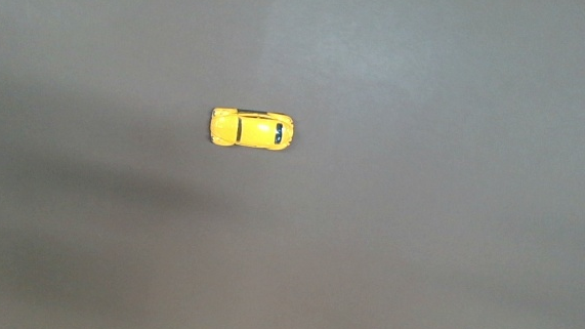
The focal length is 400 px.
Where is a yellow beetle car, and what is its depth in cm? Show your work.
Pixel: (233, 126)
Endpoints: (210, 125), (294, 133)
Apparent size = √((294 - 210)² + (133 - 125)²) = 84 px
True size ≈ 10.6 cm
Depth = focal length · true size / apparent size = 400 · 10.6 / 84 = 50.5 cm
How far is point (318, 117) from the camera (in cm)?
51.7
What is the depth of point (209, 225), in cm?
56.8
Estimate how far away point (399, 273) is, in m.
0.587
